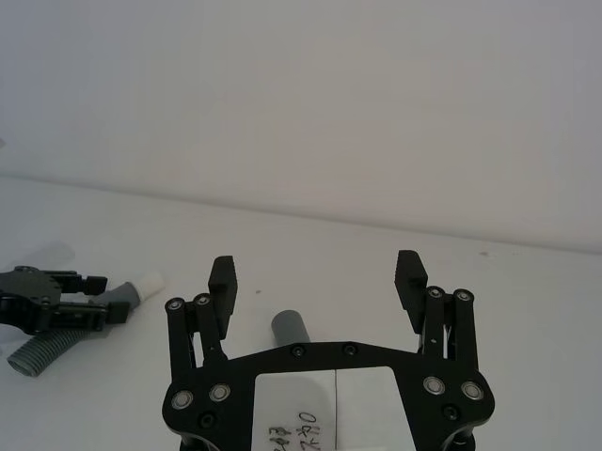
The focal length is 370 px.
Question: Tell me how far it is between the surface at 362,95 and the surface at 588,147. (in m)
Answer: Approximately 0.240 meters.

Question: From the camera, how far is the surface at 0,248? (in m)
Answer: Its depth is about 0.402 meters.

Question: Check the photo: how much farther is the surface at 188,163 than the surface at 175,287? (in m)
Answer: My estimate is 0.119 meters.

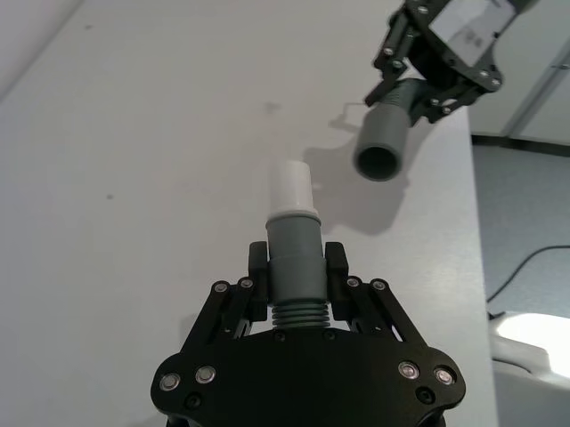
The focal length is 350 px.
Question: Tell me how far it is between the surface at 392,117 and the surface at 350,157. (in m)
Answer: Approximately 0.117 meters.

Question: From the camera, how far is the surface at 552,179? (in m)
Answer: Its depth is about 1.311 meters.

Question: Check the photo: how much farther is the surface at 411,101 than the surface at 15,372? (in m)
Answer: My estimate is 0.044 meters.

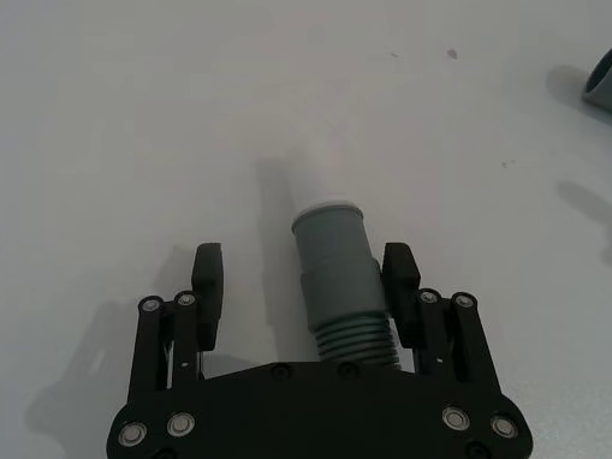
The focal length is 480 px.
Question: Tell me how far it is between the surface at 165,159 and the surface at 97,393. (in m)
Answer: Approximately 0.088 meters.

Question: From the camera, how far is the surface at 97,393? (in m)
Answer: Its depth is about 0.149 meters.

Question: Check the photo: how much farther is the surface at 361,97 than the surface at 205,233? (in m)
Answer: My estimate is 0.027 meters.

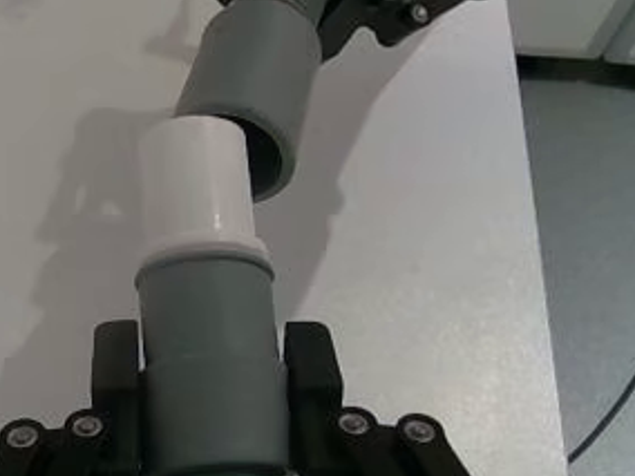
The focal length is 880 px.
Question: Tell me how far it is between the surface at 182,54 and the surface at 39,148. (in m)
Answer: Approximately 0.085 meters.

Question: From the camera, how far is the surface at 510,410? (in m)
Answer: Its depth is about 0.317 meters.

